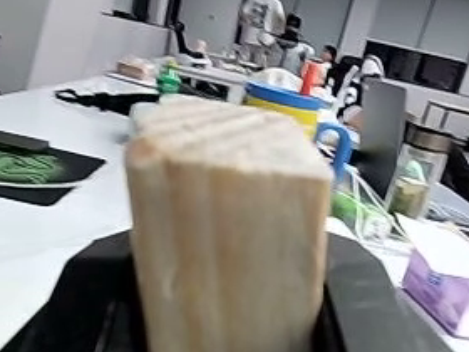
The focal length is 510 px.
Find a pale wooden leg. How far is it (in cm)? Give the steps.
Position in the image: (226, 317)
Endpoints: (146, 333), (310, 333)
Apparent span = 310 − 146 = 164 px
Physical span ≈ 2.2 cm
Depth = focal length × physical span / apparent span = 510 × 2.2 / 164 = 6.8 cm
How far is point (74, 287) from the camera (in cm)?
6.7
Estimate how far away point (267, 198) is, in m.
0.06
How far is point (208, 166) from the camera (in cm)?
6.0
